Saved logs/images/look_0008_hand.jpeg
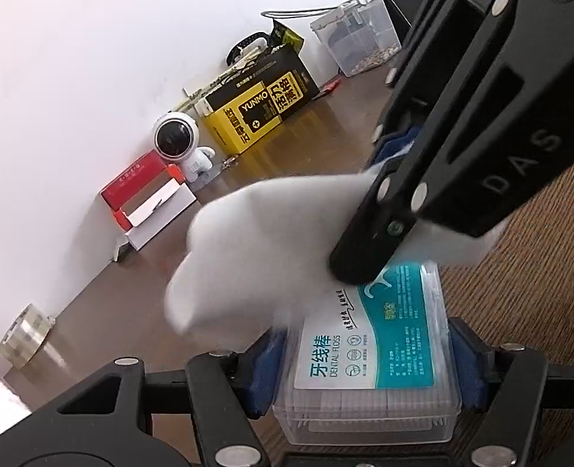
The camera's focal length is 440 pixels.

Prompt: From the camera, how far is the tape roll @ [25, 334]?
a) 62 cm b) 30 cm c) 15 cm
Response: a)

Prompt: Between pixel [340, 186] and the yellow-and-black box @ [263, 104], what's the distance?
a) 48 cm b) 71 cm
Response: b)

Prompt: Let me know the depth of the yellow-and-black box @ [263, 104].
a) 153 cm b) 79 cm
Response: b)

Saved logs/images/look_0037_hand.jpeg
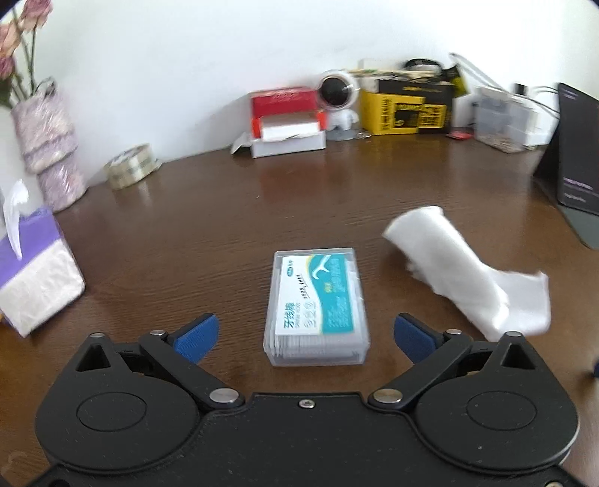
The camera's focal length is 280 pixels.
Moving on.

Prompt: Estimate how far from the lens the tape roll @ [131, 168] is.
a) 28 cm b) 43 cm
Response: b)

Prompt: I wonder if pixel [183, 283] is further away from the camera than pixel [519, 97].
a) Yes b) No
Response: b)

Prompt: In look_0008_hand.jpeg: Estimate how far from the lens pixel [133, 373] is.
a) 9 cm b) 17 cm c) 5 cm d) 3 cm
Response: a)

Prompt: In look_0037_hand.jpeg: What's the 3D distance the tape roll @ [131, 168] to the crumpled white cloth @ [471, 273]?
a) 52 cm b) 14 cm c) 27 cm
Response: a)

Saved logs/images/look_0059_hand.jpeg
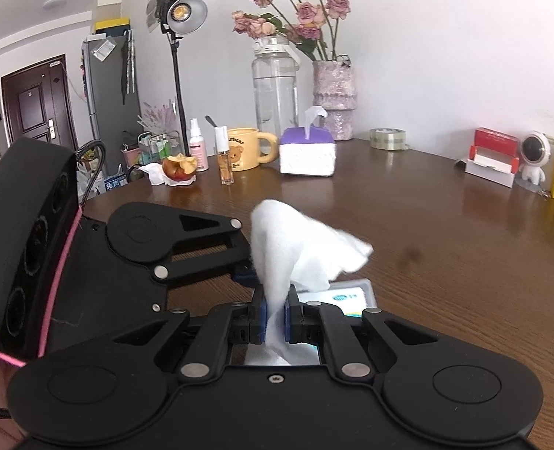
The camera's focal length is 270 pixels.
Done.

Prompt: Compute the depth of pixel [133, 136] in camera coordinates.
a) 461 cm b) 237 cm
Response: b)

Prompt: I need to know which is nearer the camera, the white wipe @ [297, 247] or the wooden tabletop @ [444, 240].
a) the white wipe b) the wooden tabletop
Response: a)

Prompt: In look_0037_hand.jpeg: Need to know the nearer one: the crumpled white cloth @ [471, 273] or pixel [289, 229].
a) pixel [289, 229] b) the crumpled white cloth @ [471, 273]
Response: b)

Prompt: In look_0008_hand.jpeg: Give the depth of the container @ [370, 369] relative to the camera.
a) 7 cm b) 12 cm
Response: b)

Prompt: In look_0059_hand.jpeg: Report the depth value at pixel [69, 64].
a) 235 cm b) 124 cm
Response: a)

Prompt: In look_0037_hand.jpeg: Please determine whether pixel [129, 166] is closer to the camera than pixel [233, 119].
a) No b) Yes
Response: b)

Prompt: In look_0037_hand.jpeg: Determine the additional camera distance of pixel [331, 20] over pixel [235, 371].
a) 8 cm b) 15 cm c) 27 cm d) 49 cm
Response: c)

